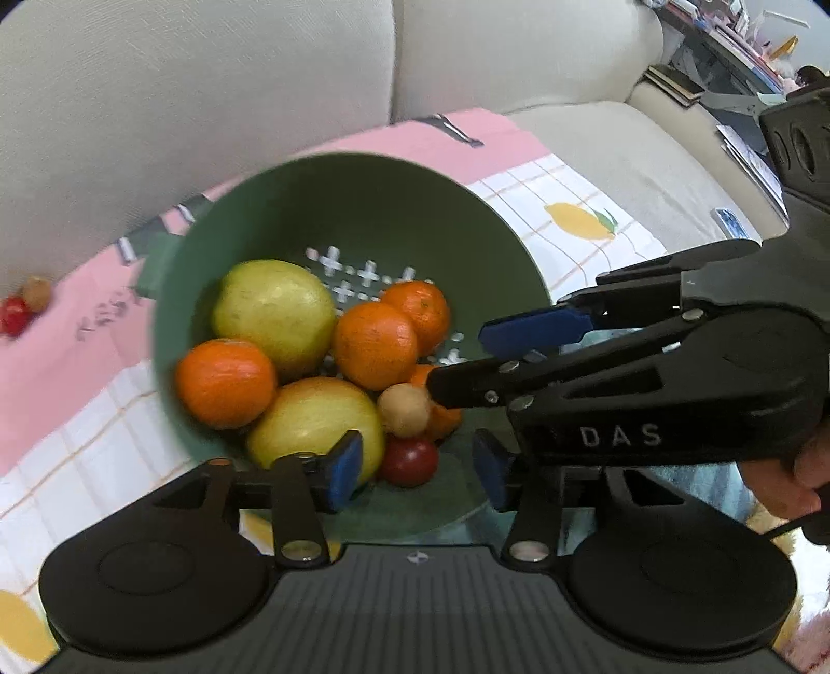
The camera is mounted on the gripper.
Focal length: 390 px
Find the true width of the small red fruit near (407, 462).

About 2.5 centimeters

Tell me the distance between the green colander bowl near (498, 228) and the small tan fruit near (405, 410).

About 10.4 centimeters

